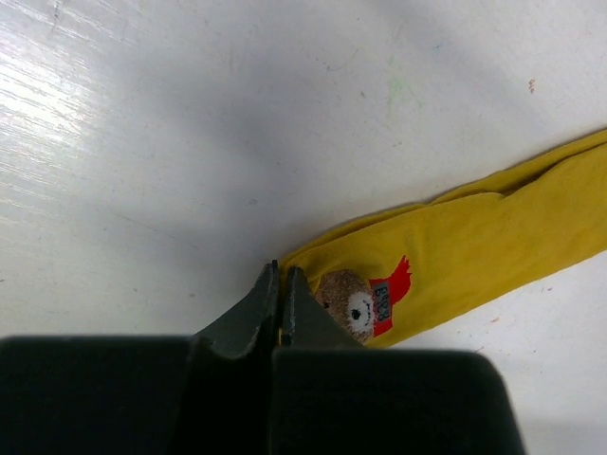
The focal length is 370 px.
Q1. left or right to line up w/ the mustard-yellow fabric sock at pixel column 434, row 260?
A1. Right.

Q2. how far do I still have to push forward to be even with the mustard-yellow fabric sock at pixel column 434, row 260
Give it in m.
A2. 0.021 metres ahead.

